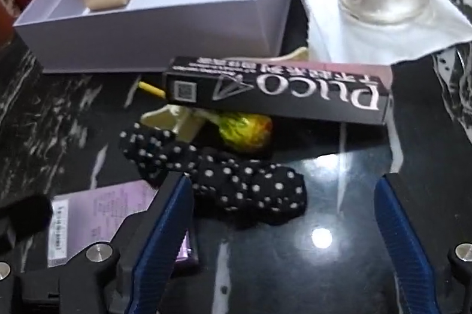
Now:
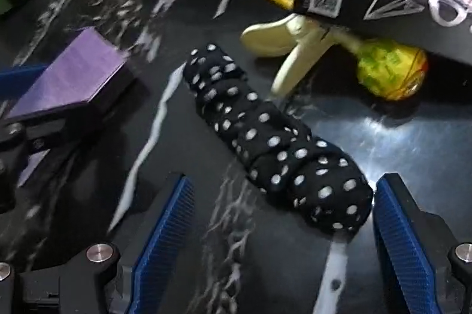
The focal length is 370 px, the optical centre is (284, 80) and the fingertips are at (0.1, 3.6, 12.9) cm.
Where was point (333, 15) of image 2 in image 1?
[193, 101]
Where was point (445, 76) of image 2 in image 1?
[294, 128]
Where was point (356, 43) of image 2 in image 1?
[216, 116]
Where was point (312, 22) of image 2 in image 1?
[182, 106]
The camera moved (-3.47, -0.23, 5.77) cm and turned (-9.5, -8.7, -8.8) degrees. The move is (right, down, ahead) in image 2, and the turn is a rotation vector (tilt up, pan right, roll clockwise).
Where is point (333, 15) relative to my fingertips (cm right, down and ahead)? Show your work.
Same point in image 1: (193, 101)
Lens distortion: small
With the camera's turn undone = (193, 101) rotated by (9.5, 8.7, 8.8) degrees = (253, 30)
Disparity in x = 253 − 333 = -80 px
Pixels from centre = 253 − 284 = -31 px
Depth = (focal length × move right − pixels from centre × move ahead) / disparity = (370 × (-3.47) − (-31) × 5.77) / (-80) = (-1283.9 − (-178.87)) / (-80) = -1105.03 / (-80) = 13.8 cm
Right of the camera = (x − centre x) × depth / focal length = (333 − 284) × 13.8 / 370 = 1.8 cm
Down from the camera = (y − centre y) × depth / focal length = (15 − 80) × 13.8 / 370 = -2.4 cm
From the fingertips = (right, down, depth) − fingertips = (1.8, -2.4, 13.8) − (0.1, 3.6, 12.9) = (1.7, -6.0, 0.9) cm
Between the fingers? no
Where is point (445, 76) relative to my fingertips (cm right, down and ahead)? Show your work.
Same point in image 1: (294, 128)
Lens distortion: too large to triangulate
Estimated depth ≈ 15.3 cm
Right of the camera ≈ 7.2 cm
Down from the camera ≈ -0.2 cm
From the fingertips = (right, down, depth) − fingertips = (7.2, -0.2, 15.3) − (0.1, 3.6, 12.9) = (7.1, -3.8, 2.4) cm
Between the fingers? no
